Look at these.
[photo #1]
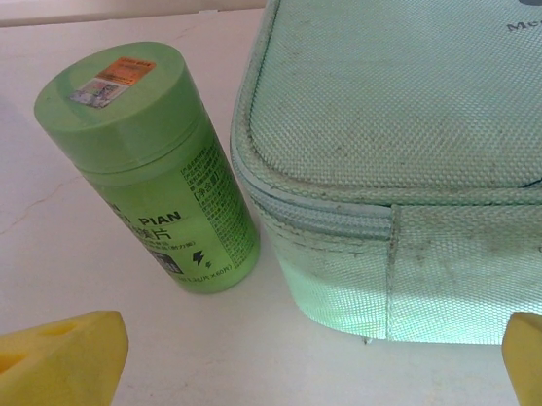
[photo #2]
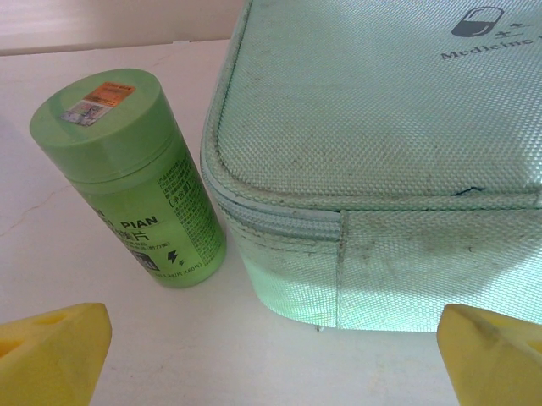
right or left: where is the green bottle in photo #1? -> left
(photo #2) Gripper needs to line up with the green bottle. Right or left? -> left
